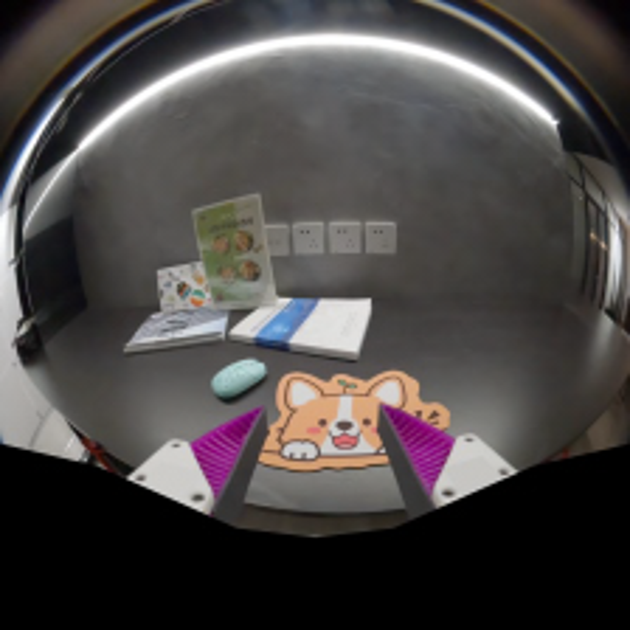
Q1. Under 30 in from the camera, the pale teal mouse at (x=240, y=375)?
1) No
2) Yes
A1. 2

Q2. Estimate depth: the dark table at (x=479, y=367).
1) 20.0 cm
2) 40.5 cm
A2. 2

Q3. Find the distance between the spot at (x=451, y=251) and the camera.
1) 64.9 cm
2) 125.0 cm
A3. 1

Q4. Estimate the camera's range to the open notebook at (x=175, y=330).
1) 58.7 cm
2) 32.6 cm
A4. 1

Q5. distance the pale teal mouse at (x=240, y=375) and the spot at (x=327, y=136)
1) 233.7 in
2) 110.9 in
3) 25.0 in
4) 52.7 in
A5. 3

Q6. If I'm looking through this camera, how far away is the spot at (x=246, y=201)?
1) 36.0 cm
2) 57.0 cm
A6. 2

